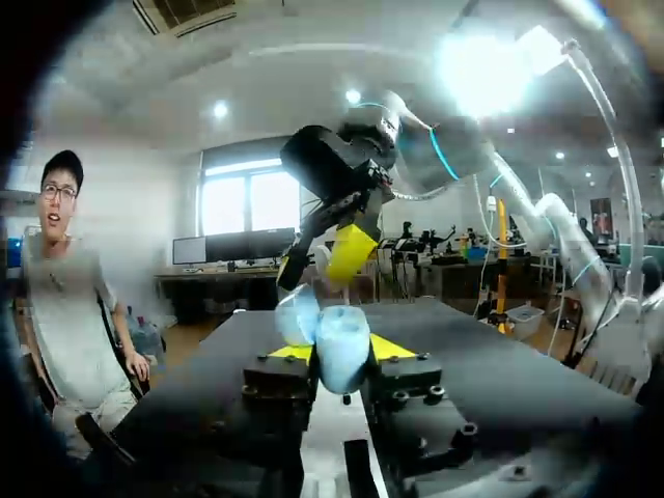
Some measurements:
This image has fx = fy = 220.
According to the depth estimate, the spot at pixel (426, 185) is 13 inches from the camera.
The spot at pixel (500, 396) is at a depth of 7 inches.
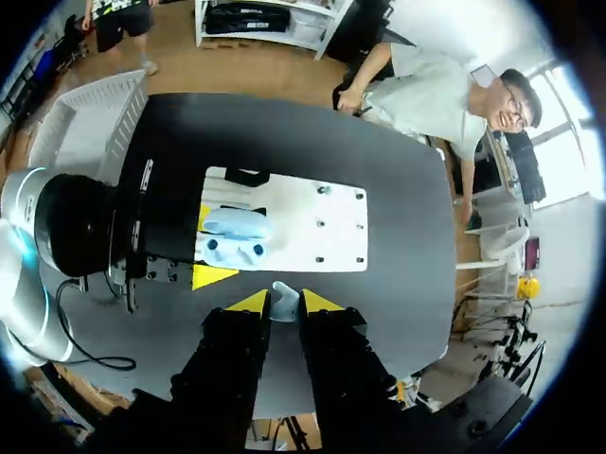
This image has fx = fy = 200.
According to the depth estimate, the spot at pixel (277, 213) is 13 inches from the camera.
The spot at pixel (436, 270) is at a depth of 16 inches.
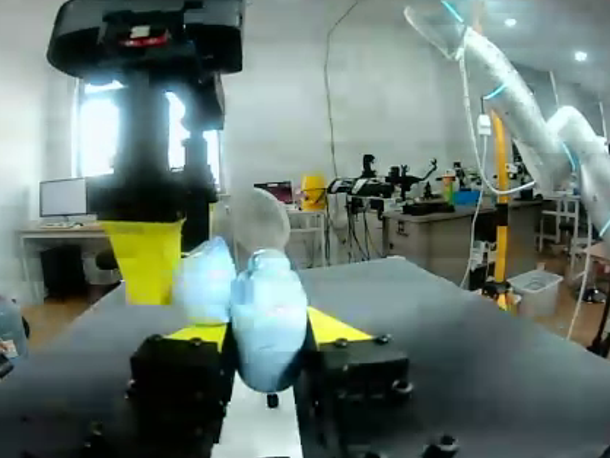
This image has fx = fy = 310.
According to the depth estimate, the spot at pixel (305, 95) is 104 inches from the camera.
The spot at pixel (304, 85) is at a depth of 104 inches.
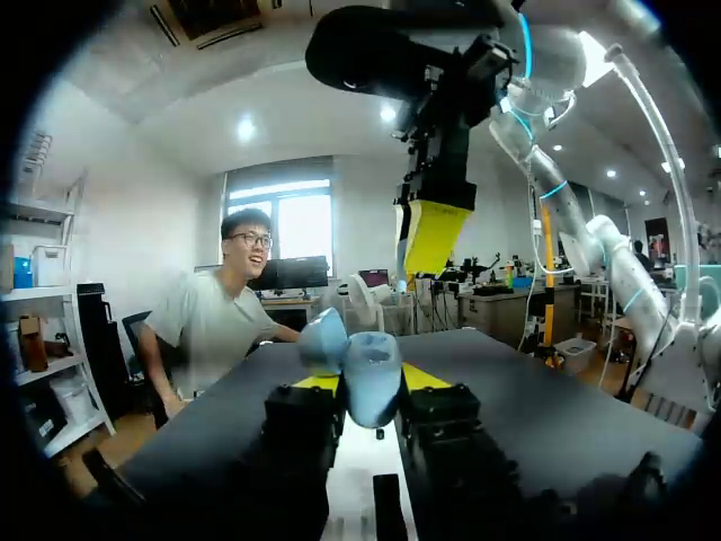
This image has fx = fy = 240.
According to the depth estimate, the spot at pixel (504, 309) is 56 inches from the camera.
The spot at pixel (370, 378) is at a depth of 4 inches.
